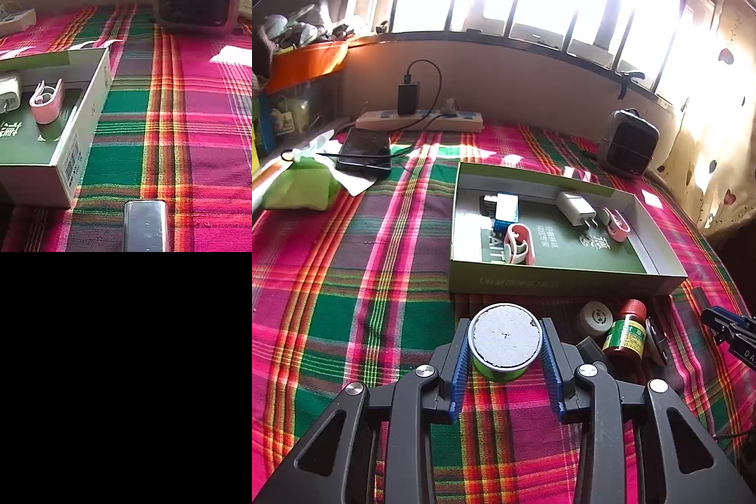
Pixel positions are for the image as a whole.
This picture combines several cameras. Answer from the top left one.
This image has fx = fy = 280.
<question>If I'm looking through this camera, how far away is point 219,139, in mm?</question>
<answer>193</answer>
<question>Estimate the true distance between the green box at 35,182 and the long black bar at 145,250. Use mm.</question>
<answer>72</answer>
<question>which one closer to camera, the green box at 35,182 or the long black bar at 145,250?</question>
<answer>long black bar</answer>
